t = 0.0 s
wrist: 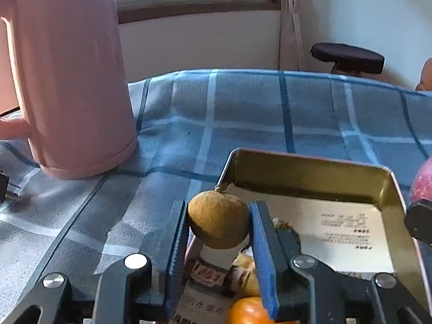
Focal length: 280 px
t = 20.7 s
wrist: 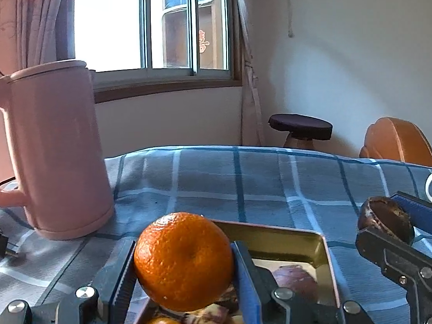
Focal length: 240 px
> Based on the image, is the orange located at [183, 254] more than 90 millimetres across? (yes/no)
No.
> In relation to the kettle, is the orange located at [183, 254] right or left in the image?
Right.
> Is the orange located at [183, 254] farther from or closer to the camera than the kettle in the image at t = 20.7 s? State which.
Closer.
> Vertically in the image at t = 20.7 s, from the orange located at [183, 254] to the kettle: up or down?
Up.
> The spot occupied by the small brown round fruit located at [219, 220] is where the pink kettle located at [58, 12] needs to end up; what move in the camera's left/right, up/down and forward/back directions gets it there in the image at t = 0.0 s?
Right 150 millimetres / down 150 millimetres / back 103 millimetres.
